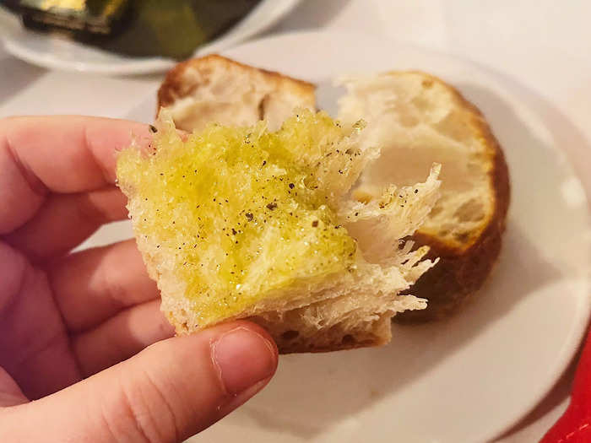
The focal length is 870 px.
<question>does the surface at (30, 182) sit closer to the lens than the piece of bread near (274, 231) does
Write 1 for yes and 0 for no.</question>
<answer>0</answer>
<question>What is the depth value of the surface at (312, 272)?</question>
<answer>0.184 m</answer>
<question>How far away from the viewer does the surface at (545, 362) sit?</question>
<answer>0.256 m</answer>
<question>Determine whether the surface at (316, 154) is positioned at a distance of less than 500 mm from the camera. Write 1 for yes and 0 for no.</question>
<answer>1</answer>
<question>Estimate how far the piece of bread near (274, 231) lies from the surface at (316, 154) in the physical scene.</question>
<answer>0.024 m</answer>
